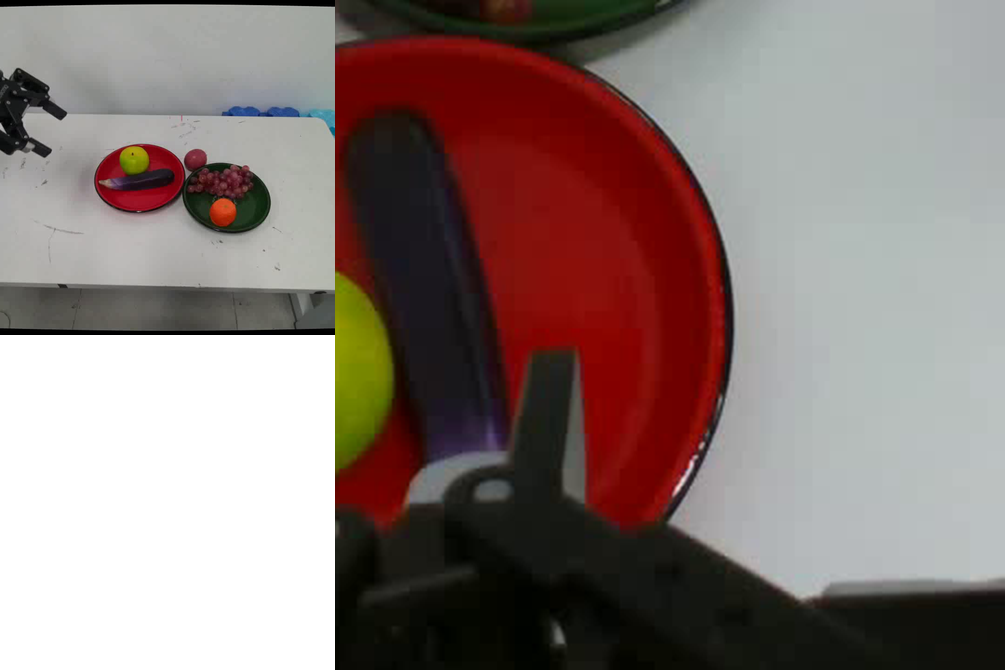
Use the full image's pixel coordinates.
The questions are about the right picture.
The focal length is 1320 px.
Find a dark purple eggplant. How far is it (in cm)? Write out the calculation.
Location: (419, 254)
Edges: (374, 298), (482, 268)
Apparent size = sqrt((482 - 374)^2 + (298 - 268)^2) = 112 px
True size: about 3.9 cm
Distance from the camera = focal length * true size / apparent size = 1320 * 3.9 / 112 = 46.0 cm
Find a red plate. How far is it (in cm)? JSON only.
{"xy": [636, 270], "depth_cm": 49.0}
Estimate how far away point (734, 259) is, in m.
0.497
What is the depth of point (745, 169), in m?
0.513
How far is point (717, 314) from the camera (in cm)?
45.6
